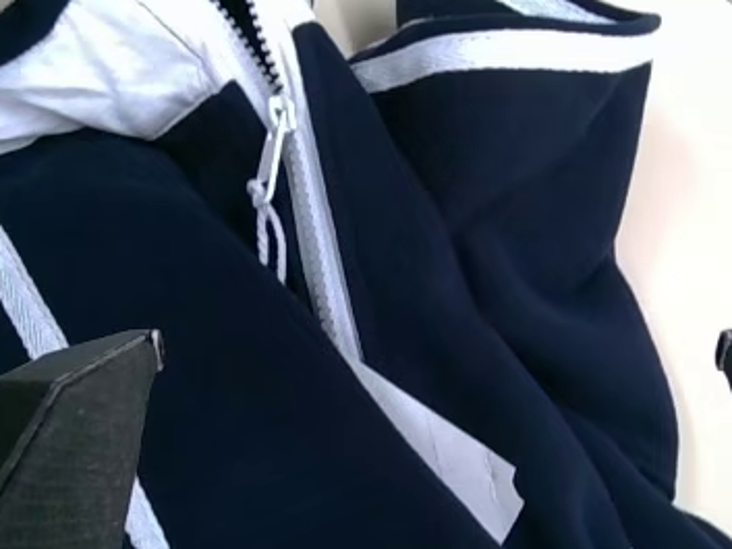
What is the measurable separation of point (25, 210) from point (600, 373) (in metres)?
0.161

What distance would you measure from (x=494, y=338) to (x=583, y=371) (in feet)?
0.125

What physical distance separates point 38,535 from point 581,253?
0.191 metres

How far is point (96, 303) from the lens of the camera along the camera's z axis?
20.3 cm

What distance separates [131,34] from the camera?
215mm

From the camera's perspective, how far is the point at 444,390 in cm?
19.8

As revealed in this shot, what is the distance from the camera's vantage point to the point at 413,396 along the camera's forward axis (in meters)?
0.199

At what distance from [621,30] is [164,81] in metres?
0.122

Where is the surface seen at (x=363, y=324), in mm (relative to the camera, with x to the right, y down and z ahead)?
(0, 12, 202)

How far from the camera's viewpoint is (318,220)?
0.673ft

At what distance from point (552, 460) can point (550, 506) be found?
0.035 ft

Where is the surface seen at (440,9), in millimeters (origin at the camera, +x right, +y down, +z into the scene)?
(23, -82, 254)

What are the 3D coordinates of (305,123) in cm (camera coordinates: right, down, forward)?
(-1.5, -3.8, 20.9)

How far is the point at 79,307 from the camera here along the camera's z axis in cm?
20.2

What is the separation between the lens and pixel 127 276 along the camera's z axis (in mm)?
207

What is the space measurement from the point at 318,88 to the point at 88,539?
150 mm

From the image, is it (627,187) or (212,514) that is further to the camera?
(627,187)

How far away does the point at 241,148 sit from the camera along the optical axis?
0.733ft

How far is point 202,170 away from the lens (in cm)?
23.1
